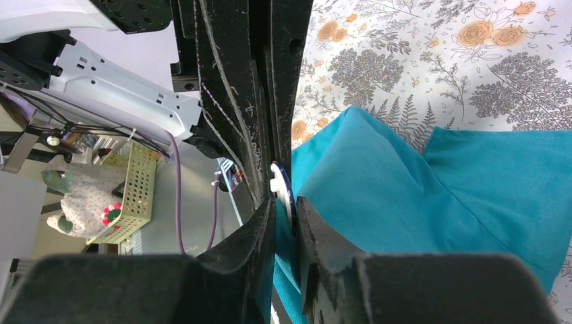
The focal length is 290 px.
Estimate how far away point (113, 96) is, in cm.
41.1
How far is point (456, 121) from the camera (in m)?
0.366
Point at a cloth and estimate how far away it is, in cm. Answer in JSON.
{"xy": [90, 180], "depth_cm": 79.9}
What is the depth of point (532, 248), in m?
0.276
